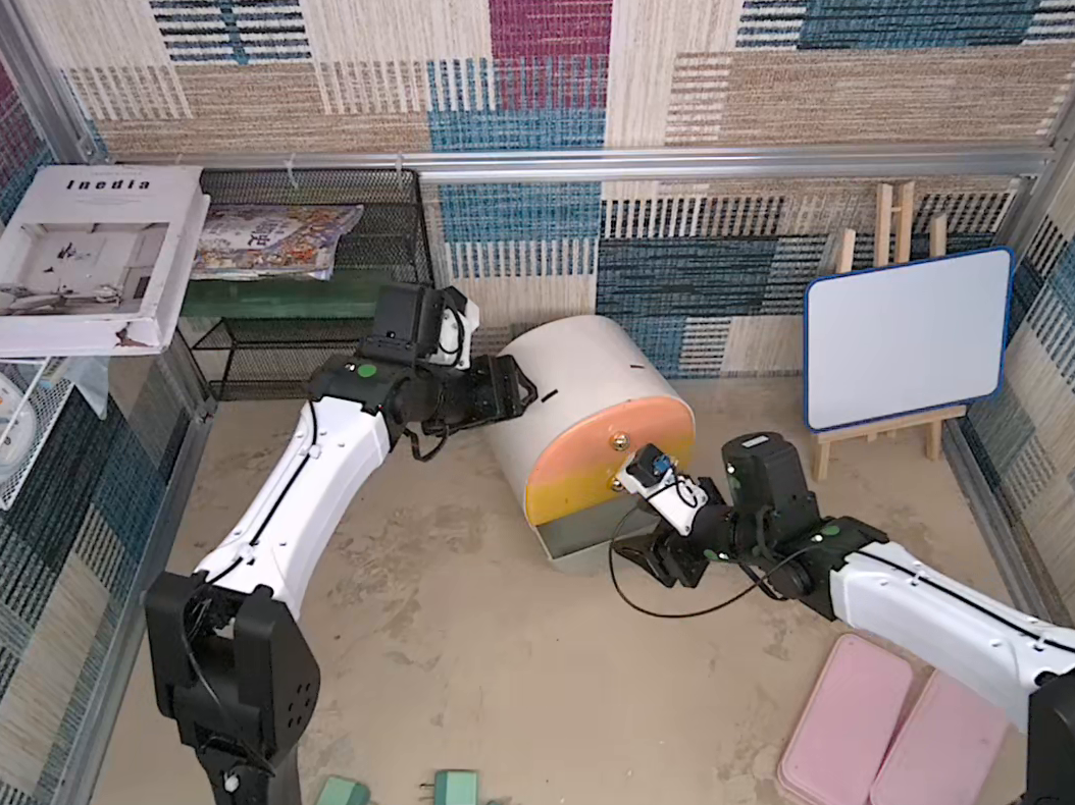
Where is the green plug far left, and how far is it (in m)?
(346, 802), 0.820 m
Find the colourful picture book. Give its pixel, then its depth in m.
(246, 240), 0.859 m
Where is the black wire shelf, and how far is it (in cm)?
(250, 338), 117.9 cm
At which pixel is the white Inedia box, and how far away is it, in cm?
(100, 262), 76.2 cm
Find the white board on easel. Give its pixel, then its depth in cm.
(900, 340), 101.9 cm
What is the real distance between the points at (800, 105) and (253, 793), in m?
0.92
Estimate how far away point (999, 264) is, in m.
1.03
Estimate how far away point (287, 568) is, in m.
0.52
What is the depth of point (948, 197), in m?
1.03
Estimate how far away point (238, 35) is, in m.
0.84
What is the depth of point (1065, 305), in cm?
97.3
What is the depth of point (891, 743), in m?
0.86
